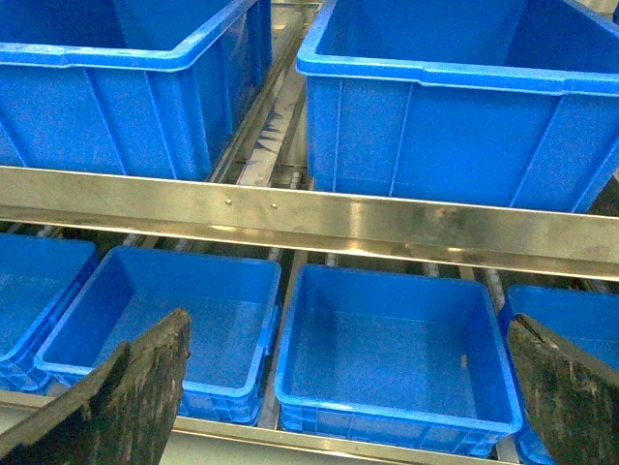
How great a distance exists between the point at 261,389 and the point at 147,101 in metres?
0.591

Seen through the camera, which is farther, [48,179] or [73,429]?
[48,179]

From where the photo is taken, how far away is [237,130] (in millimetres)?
600

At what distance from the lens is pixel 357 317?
0.900m

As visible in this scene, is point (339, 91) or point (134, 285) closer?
point (339, 91)

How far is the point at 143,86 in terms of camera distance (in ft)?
1.305

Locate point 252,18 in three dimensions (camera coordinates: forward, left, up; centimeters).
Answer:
(65.6, 9.7, 37.2)

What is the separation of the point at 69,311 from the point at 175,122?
57.9 cm

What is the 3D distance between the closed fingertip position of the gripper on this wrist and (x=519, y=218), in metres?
0.335

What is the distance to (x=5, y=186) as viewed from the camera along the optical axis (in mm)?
457

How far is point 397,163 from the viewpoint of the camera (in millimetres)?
419

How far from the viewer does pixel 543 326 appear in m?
0.094

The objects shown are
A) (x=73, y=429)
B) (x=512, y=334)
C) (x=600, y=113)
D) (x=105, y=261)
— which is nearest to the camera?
(x=73, y=429)

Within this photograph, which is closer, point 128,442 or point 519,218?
point 128,442

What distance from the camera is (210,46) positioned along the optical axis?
45.3cm

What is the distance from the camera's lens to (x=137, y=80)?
0.393 meters

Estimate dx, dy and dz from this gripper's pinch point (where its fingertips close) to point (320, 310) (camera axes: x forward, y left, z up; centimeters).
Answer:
(80.5, -1.8, -15.3)

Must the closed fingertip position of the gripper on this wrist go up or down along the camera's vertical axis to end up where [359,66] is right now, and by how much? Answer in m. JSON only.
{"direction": "up", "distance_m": 0.176}

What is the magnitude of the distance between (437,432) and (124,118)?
69.6cm

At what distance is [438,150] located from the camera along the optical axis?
40.5cm

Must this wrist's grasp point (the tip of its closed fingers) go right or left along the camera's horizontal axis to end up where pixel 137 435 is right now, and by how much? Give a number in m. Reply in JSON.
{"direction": "left", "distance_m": 0.042}

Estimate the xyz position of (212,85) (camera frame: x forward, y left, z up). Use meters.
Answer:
(0.473, 0.119, 0.185)

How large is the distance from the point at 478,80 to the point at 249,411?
659mm

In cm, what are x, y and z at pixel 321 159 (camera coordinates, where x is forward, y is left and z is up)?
(43.7, -1.4, 8.7)

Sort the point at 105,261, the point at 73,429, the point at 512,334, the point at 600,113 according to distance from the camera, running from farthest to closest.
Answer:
the point at 105,261 → the point at 600,113 → the point at 512,334 → the point at 73,429

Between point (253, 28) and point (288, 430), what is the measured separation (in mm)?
756

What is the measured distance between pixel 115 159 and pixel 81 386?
1.504 ft
